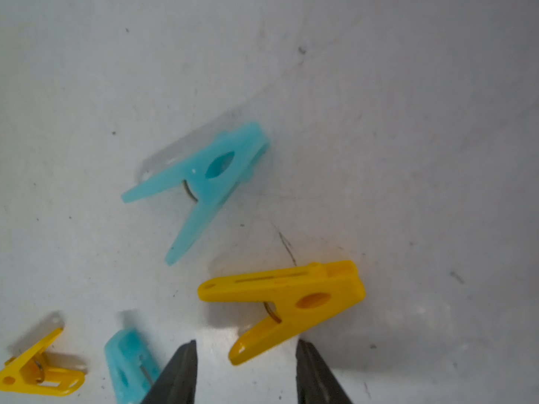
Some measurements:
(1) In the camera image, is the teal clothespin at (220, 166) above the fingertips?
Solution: yes
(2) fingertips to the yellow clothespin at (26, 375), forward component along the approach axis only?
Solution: about 1.7 cm
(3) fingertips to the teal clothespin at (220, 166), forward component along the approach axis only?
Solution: about 1.7 cm
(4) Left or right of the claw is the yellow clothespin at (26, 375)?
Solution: left
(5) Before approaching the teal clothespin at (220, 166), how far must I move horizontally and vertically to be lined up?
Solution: 1.0 cm to the left, 6.4 cm up
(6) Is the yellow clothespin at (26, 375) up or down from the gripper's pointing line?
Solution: down
